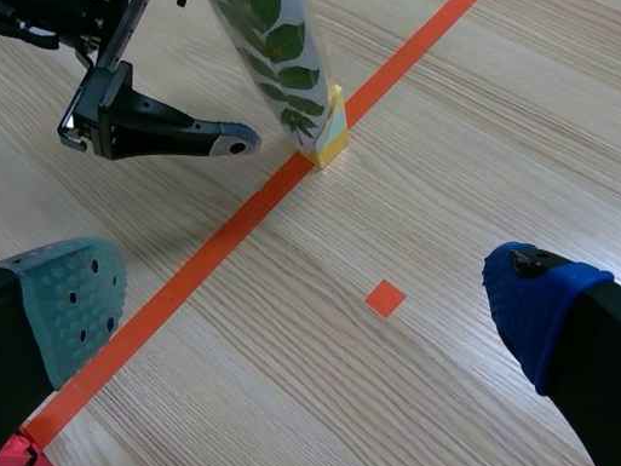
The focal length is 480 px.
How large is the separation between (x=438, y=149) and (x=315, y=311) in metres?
0.155

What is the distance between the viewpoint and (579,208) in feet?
1.045

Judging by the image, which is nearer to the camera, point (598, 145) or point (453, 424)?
point (453, 424)

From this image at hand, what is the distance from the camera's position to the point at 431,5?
421 millimetres

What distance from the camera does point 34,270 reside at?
9.2 centimetres

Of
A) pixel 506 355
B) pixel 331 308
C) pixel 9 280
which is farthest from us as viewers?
pixel 331 308

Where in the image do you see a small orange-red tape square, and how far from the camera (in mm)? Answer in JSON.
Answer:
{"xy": [384, 297], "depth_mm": 314}

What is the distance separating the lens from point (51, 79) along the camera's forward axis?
17.66 inches

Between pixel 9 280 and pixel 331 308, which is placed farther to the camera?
pixel 331 308

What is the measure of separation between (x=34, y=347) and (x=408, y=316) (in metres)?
0.244

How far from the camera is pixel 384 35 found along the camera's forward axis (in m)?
0.413

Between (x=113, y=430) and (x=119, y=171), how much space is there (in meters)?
0.197

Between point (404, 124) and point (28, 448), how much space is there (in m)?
0.340

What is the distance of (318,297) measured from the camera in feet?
1.052

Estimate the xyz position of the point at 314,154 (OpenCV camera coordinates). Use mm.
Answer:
(3, -57, 350)

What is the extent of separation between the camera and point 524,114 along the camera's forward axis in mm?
358

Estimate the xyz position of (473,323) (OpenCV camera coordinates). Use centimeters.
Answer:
(10.5, 5.8, 29.6)

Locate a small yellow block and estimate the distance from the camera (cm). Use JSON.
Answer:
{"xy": [331, 137], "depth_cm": 34.3}

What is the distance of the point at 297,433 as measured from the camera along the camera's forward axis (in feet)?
0.937
